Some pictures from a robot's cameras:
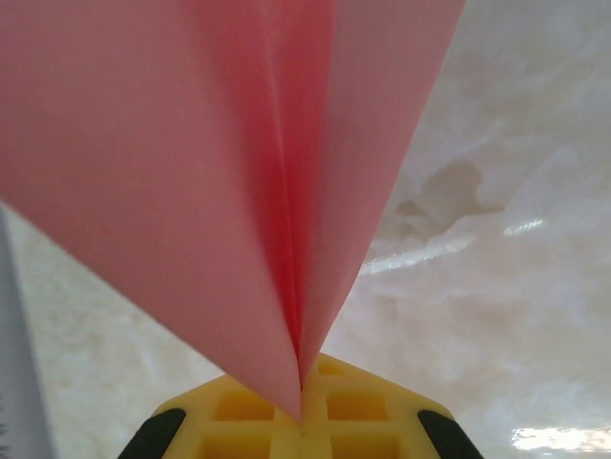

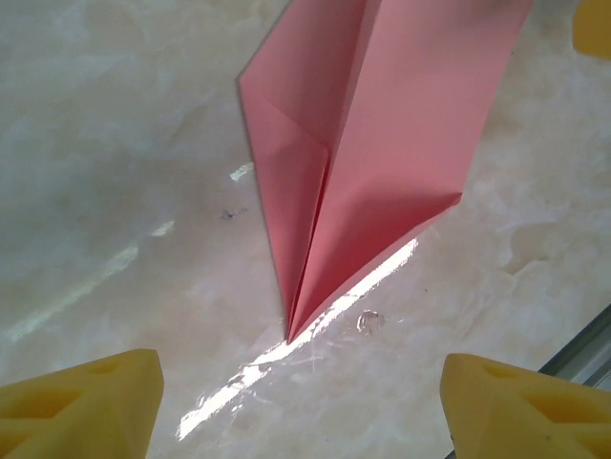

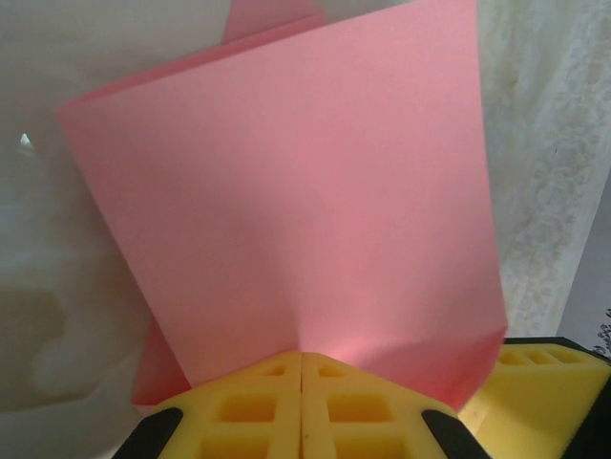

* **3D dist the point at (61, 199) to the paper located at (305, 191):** 1.8 inches
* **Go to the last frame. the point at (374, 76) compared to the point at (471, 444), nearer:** The point at (471, 444)
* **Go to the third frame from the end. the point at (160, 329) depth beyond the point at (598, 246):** 6.4 inches
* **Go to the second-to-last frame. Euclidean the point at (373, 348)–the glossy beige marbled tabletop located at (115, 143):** 6.7 inches
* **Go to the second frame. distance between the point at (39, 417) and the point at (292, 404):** 6.0 inches
